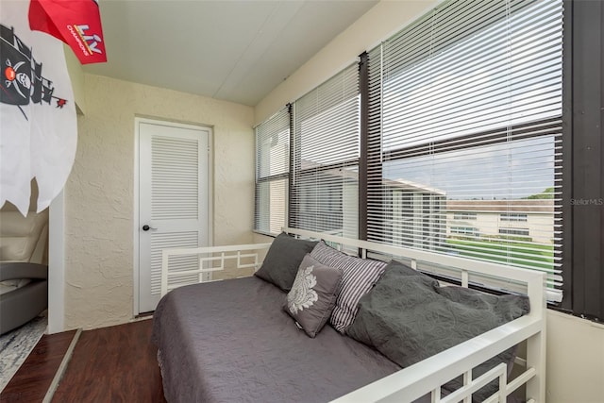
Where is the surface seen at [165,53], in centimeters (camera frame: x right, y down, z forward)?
(-111, -121, 219)

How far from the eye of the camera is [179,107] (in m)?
2.94

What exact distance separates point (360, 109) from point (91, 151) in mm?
2502

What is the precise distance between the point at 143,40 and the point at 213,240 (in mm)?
2018

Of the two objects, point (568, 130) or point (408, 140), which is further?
point (408, 140)

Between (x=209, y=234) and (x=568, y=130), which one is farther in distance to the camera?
(x=209, y=234)

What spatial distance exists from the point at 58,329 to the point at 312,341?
2563 millimetres

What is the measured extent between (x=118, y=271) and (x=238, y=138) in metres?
1.91

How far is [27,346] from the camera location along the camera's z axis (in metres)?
2.18

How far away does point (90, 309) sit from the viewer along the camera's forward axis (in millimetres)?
2535

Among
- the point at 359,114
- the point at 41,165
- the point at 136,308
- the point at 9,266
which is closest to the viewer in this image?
the point at 41,165

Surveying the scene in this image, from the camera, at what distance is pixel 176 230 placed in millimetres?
3055

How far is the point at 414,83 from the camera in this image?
1.47 metres

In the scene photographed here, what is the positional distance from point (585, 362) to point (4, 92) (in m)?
1.56

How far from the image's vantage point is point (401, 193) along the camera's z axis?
156 centimetres

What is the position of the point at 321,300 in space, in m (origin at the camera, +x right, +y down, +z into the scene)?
(0.10, 0.50, 1.36)

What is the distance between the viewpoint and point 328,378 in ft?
3.17

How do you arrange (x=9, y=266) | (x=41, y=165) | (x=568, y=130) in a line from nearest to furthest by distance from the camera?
(x=41, y=165) → (x=568, y=130) → (x=9, y=266)

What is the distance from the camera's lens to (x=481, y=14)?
119 cm

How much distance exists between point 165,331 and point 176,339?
250 mm

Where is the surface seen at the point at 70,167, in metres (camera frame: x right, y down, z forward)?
(-0.39, -0.06, 0.45)

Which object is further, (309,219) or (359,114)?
(309,219)

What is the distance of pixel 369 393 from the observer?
1.87 ft
